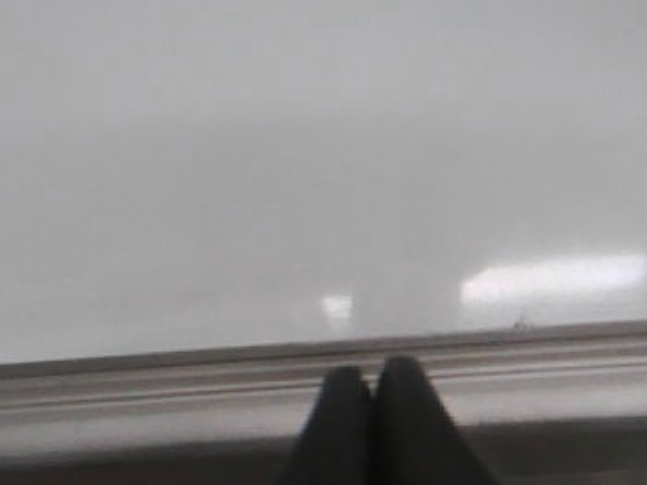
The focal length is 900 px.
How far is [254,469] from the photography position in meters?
0.17

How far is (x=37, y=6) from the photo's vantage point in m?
0.18

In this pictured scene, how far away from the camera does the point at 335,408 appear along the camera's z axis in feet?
0.33

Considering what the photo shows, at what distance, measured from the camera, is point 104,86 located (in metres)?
0.18

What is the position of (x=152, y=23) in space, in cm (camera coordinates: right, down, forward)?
(-3.4, -4.4, 18.3)

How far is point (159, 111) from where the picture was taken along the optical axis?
181mm

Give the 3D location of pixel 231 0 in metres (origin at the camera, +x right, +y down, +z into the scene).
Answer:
(-0.018, -0.048, 0.180)

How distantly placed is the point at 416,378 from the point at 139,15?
0.11 m

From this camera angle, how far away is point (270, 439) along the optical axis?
162mm

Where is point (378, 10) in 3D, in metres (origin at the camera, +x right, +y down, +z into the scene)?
(0.011, -0.046, 0.177)

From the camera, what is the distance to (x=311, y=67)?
17.8 cm

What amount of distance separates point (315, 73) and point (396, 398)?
93 millimetres

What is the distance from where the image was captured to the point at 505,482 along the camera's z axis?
19.2cm

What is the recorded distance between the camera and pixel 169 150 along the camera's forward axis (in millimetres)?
180
